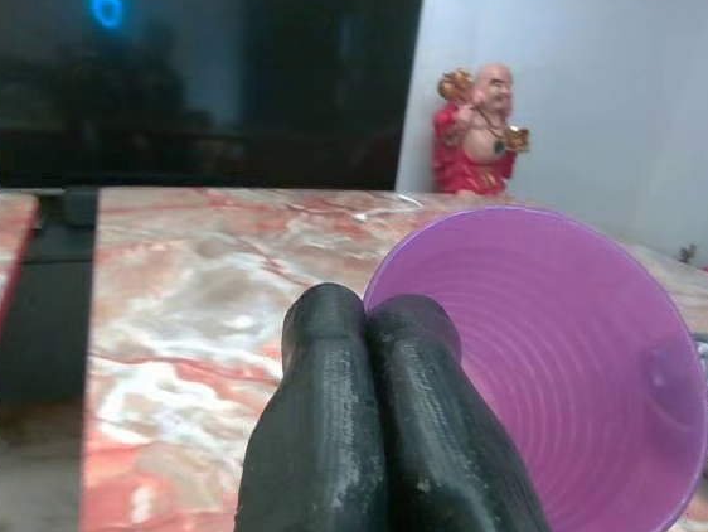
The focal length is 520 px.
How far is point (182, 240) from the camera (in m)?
0.646
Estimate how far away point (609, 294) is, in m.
0.126
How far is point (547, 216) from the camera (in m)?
0.125
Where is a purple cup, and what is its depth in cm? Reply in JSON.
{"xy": [580, 354], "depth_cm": 13.8}
